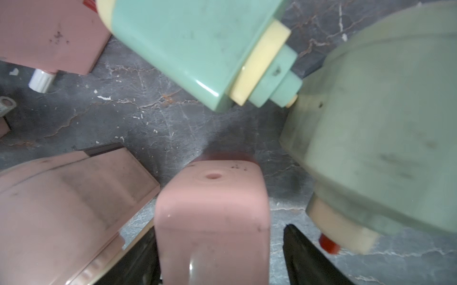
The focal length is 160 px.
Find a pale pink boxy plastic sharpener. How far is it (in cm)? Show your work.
Location: (211, 217)
Endpoints: (154, 222), (270, 222)
Apparent span = 270 − 154 = 116 px
Real span ≈ 4.9 cm
Distance from the camera = focal length × real span / apparent span = 160 × 4.9 / 116 = 6.8 cm
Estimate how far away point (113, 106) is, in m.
0.149
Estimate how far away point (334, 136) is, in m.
0.061
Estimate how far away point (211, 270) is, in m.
0.067
